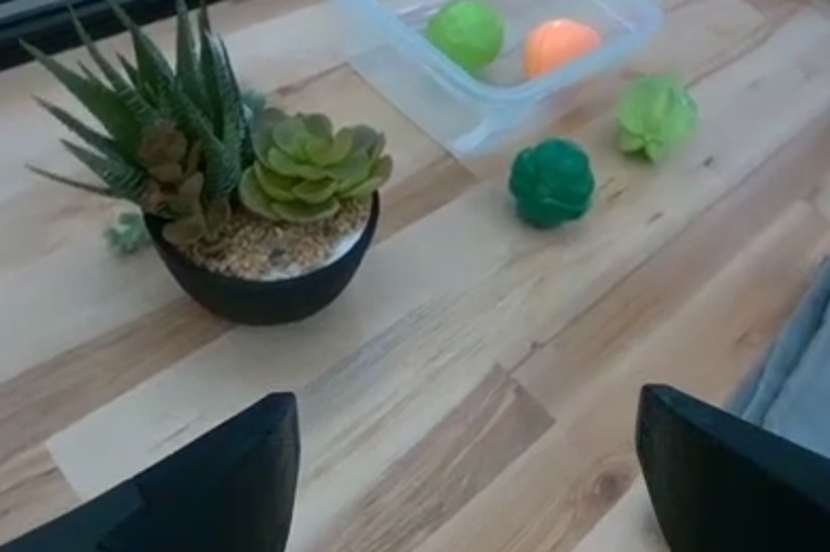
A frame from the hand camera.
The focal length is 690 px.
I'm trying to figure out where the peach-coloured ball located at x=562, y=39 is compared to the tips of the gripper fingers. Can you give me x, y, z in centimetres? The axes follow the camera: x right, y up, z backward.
(9.1, 18.2, -32.2)
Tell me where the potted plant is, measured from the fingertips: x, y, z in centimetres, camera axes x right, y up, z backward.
(-7.2, 6.8, -17.7)
